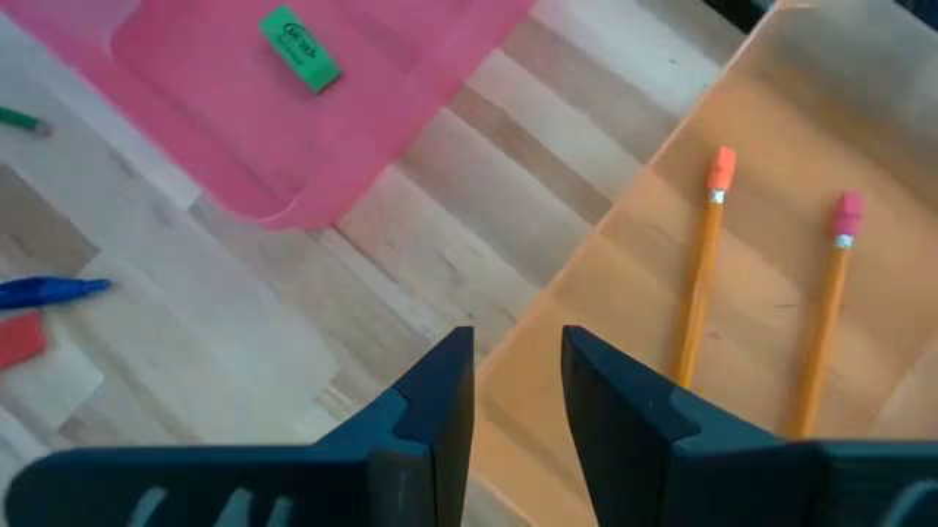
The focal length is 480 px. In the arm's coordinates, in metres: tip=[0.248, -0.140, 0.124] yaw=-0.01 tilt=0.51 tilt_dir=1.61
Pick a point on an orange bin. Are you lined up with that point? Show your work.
Orange bin: at (762, 176)
Where the gripper would land: (506, 342)
Gap right in the image ≈ 0.138 m
Gap up in the image ≈ 0.088 m
Image right, in the arm's axes = (cos(yaw), sin(yaw)) = (cos(-0.01), sin(-0.01)) = (1.000, -0.010)
Image up, in the arm's axes = (-sin(yaw), cos(yaw)) = (0.010, 1.000)
Move = gap right × image right + gap up × image up = 0.138 × (1.000, -0.010) + 0.088 × (0.010, 1.000) = (0.139, 0.087) m
Target = tip + move = (0.248, -0.140) + (0.139, 0.087) = (0.387, -0.053) m
Length of the move = √(0.139² + 0.087²) = 0.164 m
Lined up (within 0.02 m)? 0.164 ≥ 0.02, so no
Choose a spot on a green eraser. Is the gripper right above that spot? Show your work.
Green eraser: at (301, 49)
Where the gripper would land: (506, 342)
Gap right in the image ≈ -0.109 m
Gap up in the image ≈ 0.154 m
Image right, in the arm's axes = (cos(yaw), sin(yaw)) = (cos(-0.01), sin(-0.01)) = (1.000, -0.010)
Image up, in the arm's axes = (-sin(yaw), cos(yaw)) = (0.010, 1.000)
Move = gap right × image right + gap up × image up = -0.109 × (1.000, -0.010) + 0.154 × (0.010, 1.000) = (-0.107, 0.155) m
Target = tip + move = (0.248, -0.140) + (-0.107, 0.155) = (0.141, 0.015) m
Length of the move = √((-0.107)² + 0.155²) = 0.188 m
Lined up (within 0.02 m)? 0.188 ≥ 0.02, so no
